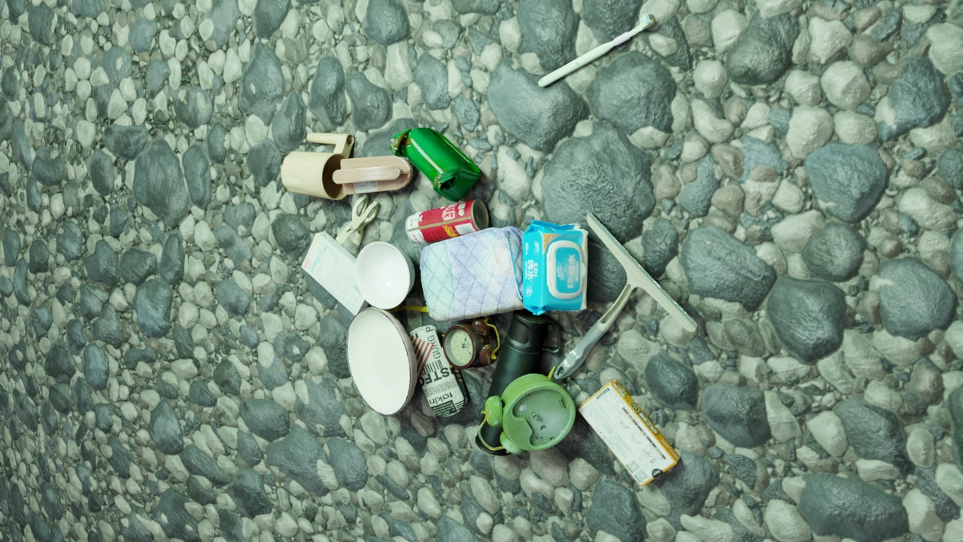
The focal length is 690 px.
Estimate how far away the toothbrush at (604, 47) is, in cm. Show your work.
Edges: (540, 86), (654, 16)
True size parallel to the image plane: about 19.5 cm
Size in pixels = sqrt((654 - 540)^2 + (86 - 16)^2) = 134 px
Distance = focal length * true size / size in pixels = 690 * 19.5 / 134 = 100.4 cm
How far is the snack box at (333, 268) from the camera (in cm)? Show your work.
Edges: (307, 250), (365, 302)
True size parallel to the image plane: about 14.6 cm
Size in pixels = sqrt((365 - 307)^2 + (302 - 250)^2) = 78 px
Distance = focal length * true size / size in pixels = 690 * 14.6 / 78 = 129.2 cm
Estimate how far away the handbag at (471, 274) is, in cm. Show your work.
Edges: (420, 274), (522, 274)
True size parallel to the image plane: about 16.5 cm
Size in pixels = 522 - 420 = 102 px
Distance = focal length * true size / size in pixels = 690 * 16.5 / 102 = 111.6 cm
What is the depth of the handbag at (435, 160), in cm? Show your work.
Edges: (403, 131), (469, 190)
True size parallel to the image plane: about 14.3 cm
Size in pixels = sqrt((469 - 403)^2 + (190 - 131)^2) = 89 px
Distance = focal length * true size / size in pixels = 690 * 14.3 / 89 = 110.9 cm
